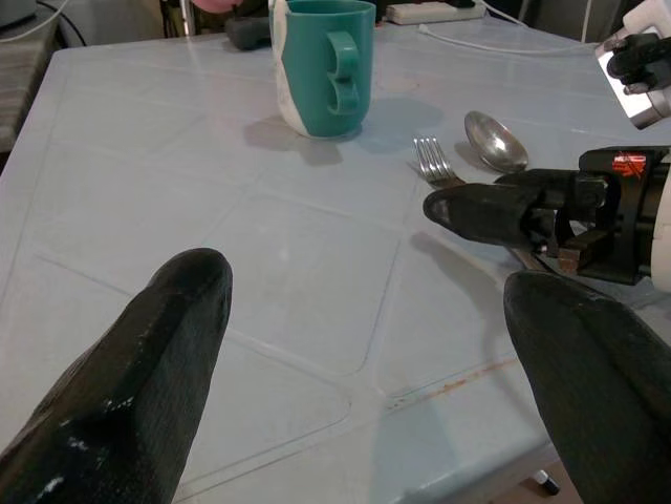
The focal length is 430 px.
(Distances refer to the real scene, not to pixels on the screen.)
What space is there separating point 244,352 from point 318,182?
0.149 m

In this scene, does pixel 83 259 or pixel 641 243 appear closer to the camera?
pixel 641 243

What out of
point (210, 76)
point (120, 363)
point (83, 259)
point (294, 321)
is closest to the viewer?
point (120, 363)

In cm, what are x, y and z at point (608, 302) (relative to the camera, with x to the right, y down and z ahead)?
(4.7, 0.9, 7.5)

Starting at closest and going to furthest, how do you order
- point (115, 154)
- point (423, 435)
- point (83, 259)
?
point (423, 435), point (83, 259), point (115, 154)

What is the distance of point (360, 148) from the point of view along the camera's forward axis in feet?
1.111

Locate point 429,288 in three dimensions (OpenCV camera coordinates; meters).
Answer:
(0.045, 0.019, 0.215)

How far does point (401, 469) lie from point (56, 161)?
13.48 inches

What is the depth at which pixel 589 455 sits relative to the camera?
0.070m

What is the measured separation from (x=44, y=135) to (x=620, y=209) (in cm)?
43.7

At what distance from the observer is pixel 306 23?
11.25 inches

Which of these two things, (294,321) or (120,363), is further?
(294,321)

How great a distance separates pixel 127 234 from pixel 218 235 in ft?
0.182

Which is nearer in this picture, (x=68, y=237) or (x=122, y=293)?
(x=122, y=293)

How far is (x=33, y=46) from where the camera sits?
2.072 feet

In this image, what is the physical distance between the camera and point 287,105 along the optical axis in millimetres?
335

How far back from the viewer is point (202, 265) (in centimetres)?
9.1

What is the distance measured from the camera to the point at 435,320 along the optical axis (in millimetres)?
198

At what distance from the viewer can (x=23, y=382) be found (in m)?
0.173

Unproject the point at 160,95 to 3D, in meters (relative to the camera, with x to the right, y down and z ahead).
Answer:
(-0.191, -0.166, 0.457)

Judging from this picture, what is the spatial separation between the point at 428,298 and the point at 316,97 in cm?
18.1

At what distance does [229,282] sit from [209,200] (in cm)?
19.6

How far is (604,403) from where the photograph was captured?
66 millimetres
